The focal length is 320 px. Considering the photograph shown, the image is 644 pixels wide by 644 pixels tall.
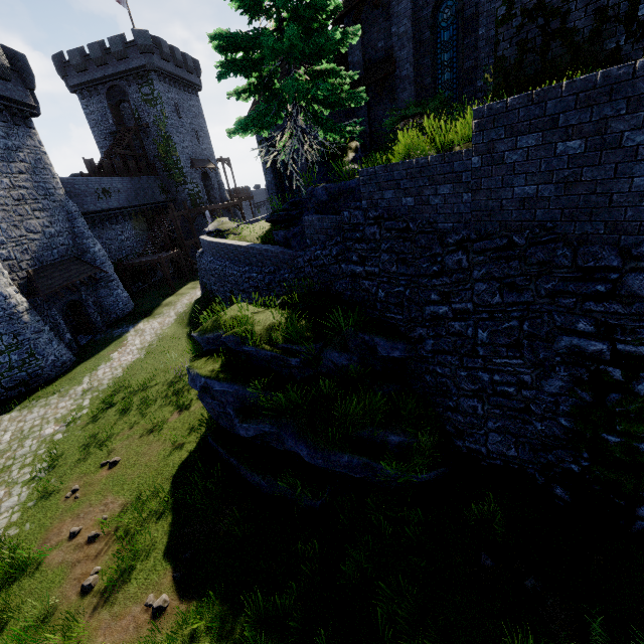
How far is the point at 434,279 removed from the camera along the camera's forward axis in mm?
7156

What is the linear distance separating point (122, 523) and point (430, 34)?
19408mm

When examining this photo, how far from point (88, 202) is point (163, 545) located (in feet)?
92.6

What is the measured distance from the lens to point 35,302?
1812 cm

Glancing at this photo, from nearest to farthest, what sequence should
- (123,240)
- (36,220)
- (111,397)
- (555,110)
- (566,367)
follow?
(555,110)
(566,367)
(111,397)
(36,220)
(123,240)

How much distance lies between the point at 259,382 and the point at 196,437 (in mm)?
3873

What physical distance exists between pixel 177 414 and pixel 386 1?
62.2 feet

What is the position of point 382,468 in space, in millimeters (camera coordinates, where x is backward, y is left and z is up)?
(-7031, -1329, -3197)

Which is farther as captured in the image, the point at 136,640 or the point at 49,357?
the point at 49,357

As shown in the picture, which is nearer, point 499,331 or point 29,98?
point 499,331

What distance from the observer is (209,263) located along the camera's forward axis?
20500mm

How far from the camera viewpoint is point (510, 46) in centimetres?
840

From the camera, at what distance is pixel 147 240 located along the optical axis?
30.9 meters

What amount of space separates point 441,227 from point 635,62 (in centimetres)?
336

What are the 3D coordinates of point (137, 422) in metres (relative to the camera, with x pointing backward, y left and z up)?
(-12.35, 7.08, -3.84)

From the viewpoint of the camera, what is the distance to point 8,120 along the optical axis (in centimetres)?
1870

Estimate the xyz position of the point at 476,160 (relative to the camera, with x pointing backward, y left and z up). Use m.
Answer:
(-5.72, -2.74, 2.87)

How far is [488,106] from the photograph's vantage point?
526 cm

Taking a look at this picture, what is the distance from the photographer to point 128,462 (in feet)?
34.2

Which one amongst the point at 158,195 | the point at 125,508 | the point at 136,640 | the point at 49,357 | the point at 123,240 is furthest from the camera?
the point at 158,195

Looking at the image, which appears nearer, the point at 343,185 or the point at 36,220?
the point at 343,185

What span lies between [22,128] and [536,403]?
96.0 ft

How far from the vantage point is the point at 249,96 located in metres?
11.4
